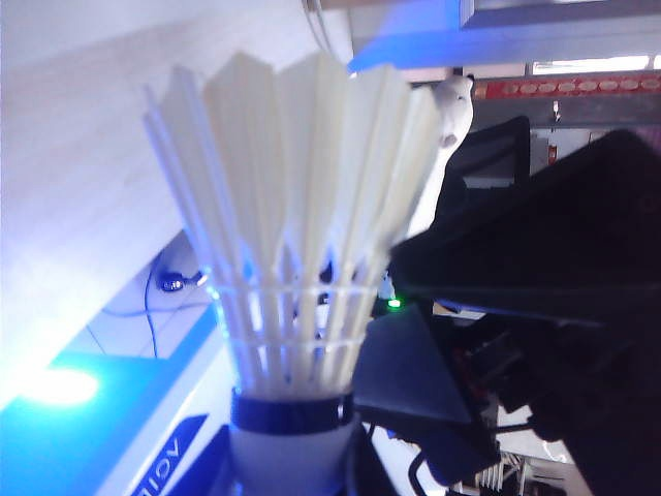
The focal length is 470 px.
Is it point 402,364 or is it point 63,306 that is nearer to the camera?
point 402,364

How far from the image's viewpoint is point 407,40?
61.8 cm

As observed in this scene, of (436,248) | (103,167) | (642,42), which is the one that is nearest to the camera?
(436,248)

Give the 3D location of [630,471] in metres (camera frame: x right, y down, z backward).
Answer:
(0.090, 0.069, -0.145)

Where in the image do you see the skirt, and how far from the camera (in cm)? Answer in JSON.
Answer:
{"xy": [294, 207], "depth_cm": 8.7}

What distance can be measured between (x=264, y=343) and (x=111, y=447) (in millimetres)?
268

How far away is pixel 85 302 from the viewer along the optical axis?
28.8 cm

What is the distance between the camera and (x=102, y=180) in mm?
292

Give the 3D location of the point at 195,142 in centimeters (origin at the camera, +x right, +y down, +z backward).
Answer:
(-2.7, -2.0, -8.7)

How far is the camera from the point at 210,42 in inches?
14.84

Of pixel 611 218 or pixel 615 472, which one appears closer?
pixel 611 218

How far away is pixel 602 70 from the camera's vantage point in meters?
2.34

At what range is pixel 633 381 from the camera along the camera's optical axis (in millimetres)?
147

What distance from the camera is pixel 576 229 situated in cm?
12.3

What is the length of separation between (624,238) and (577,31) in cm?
51.4

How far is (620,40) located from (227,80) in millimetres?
584

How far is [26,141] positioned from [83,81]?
5.2 cm

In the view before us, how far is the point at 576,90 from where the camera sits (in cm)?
225.2
